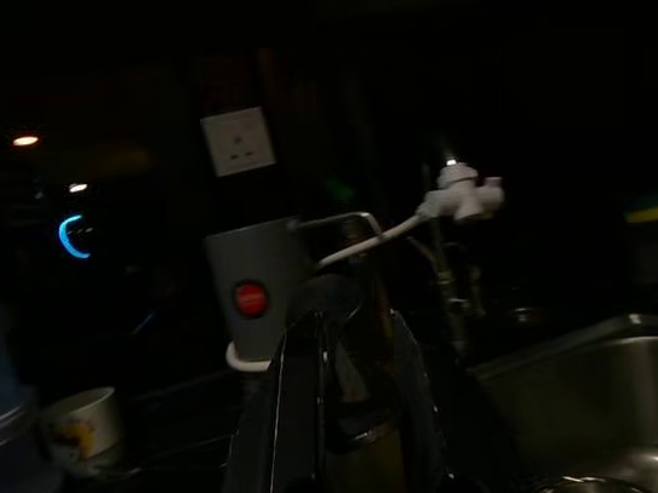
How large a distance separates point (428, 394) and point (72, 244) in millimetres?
649

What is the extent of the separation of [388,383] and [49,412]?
23.74 inches

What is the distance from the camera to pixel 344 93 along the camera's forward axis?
0.724 m

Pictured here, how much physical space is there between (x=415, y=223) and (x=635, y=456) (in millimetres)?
438

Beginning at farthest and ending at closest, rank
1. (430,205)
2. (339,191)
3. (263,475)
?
(339,191)
(430,205)
(263,475)

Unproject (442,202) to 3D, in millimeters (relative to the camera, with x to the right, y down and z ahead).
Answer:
(118, -46, 519)

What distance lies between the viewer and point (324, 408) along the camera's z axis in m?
0.074

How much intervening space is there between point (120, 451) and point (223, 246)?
0.905 feet

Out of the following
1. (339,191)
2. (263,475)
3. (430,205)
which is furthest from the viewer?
(339,191)

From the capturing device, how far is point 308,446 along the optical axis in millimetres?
68

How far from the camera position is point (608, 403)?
2.149 ft

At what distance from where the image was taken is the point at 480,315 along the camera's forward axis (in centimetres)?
64.3

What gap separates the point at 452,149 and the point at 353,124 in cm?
20.9

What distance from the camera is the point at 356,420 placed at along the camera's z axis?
0.316 ft

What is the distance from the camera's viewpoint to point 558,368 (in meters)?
0.648

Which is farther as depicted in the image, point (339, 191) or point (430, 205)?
point (339, 191)

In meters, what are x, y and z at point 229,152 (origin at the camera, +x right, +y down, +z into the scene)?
(-0.135, -0.129, 0.667)

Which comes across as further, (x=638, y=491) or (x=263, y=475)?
(x=638, y=491)

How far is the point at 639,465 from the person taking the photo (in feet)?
2.121

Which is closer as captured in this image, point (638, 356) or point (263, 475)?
point (263, 475)

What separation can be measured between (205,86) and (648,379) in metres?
0.698

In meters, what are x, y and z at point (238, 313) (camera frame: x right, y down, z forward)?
(-0.105, 0.076, 0.569)

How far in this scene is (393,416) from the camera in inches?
3.53
